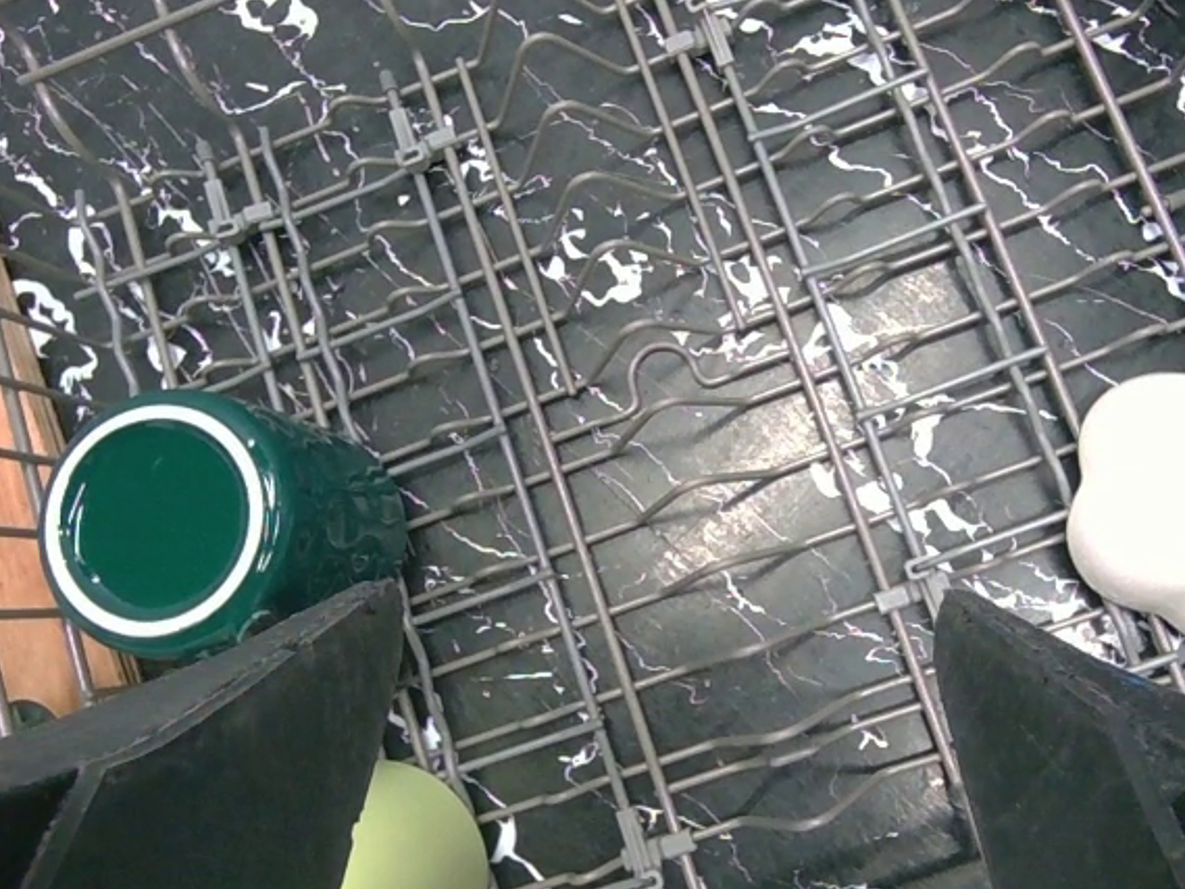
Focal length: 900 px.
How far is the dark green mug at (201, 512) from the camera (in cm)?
27.9
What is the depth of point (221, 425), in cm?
26.6
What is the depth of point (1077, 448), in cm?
31.9
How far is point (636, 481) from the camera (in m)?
0.346
